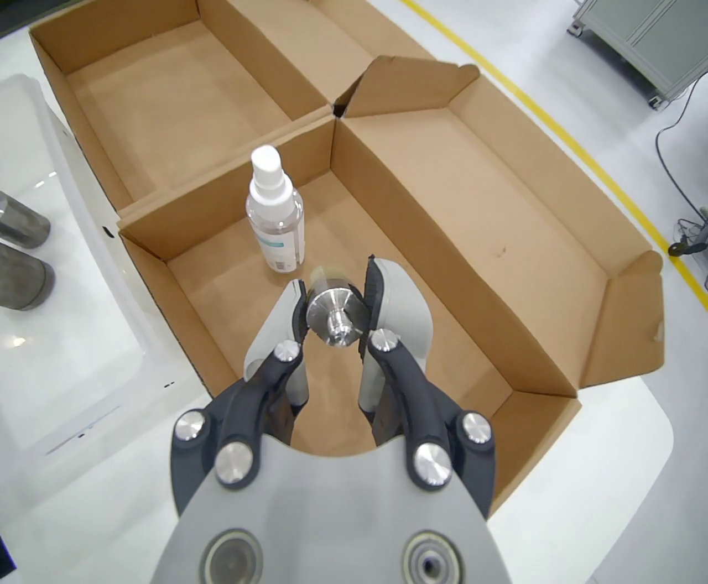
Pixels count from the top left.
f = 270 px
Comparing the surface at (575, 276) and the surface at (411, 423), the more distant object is the surface at (575, 276).
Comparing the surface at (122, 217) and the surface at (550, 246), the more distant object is the surface at (550, 246).
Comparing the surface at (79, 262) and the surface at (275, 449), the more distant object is the surface at (79, 262).
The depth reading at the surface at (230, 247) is 26.7 cm.
